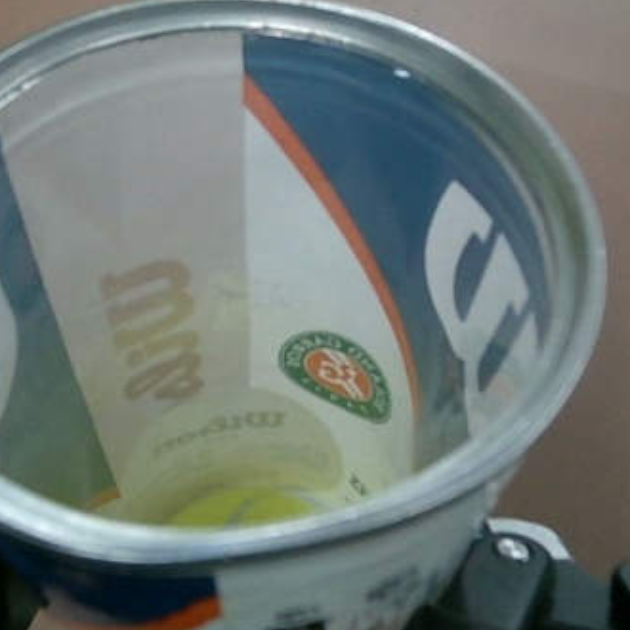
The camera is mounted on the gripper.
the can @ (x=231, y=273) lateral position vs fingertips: 0.003 m to the left
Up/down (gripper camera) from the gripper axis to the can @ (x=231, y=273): up
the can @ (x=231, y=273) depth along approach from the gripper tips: 0.009 m
